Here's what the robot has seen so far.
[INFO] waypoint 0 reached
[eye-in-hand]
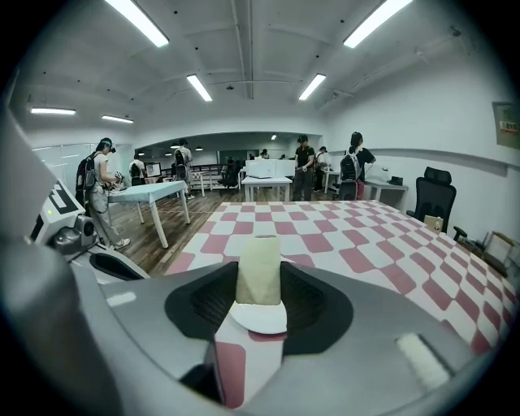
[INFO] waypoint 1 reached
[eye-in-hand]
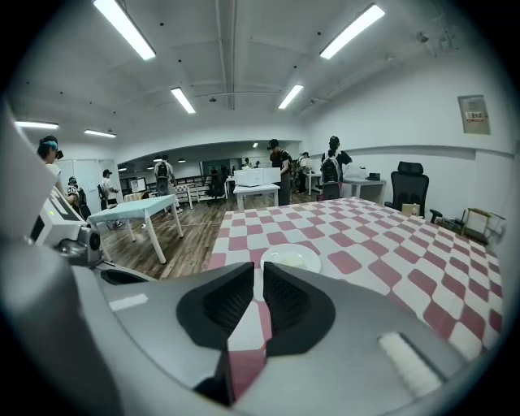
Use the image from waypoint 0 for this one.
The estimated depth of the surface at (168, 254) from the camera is one hundred twenty-two centimetres.
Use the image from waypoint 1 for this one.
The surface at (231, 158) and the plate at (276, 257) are five hundred thirty-five centimetres apart.
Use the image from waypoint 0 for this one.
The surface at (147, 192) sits one hundred four centimetres from the camera.
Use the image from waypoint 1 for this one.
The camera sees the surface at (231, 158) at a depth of five hundred seven centimetres.
